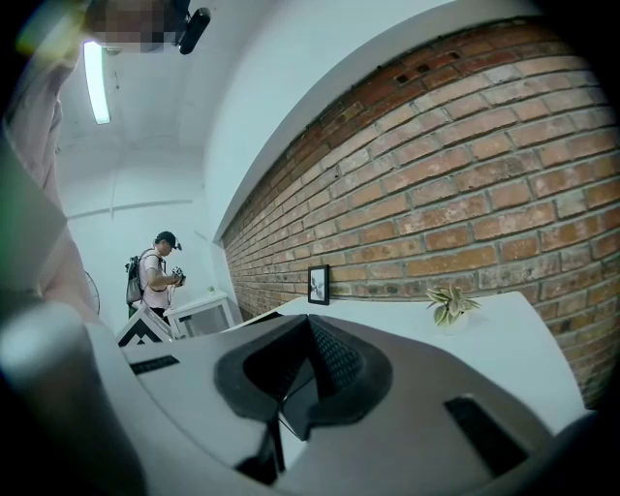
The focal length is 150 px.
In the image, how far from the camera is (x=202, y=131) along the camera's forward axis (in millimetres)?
1612

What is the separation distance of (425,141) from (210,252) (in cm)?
233.2

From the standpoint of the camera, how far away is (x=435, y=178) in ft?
0.890

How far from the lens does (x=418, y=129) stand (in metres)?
0.265

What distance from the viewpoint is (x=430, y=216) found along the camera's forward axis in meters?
0.297

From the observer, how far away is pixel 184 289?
5.107 feet

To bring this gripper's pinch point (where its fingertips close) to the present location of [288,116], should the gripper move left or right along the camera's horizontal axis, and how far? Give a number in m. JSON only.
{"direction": "left", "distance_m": 0.072}

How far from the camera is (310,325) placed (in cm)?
9.0

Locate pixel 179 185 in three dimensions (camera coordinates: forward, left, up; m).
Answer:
(1.691, 1.995, 0.914)

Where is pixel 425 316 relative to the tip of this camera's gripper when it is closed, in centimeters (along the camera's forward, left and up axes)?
(16.6, -27.7, -11.3)

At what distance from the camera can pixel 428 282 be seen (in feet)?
1.042

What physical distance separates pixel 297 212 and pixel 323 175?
8.00 inches

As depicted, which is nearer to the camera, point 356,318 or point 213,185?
point 356,318

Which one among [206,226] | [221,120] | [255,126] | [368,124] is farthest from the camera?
[206,226]

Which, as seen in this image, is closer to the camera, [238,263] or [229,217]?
[229,217]

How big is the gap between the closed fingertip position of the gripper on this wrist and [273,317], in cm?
28.5

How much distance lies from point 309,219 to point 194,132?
8.564 feet

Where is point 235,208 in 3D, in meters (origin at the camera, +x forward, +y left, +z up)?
(1.078, 0.600, 0.294)

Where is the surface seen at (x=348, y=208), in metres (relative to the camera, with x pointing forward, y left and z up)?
(0.466, -0.123, 0.121)

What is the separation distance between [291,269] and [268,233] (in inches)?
10.93

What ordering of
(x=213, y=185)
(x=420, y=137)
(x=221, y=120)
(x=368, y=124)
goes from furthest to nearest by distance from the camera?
(x=213, y=185), (x=221, y=120), (x=368, y=124), (x=420, y=137)

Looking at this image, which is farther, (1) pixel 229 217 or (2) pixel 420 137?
(1) pixel 229 217

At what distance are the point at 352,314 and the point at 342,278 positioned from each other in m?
0.143

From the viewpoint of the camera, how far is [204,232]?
1.863 m

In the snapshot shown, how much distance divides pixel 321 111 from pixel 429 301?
708 millimetres

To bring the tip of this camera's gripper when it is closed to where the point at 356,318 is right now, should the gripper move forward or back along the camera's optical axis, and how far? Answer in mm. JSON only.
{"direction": "forward", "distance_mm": 278}

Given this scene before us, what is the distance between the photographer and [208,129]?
153.4 centimetres
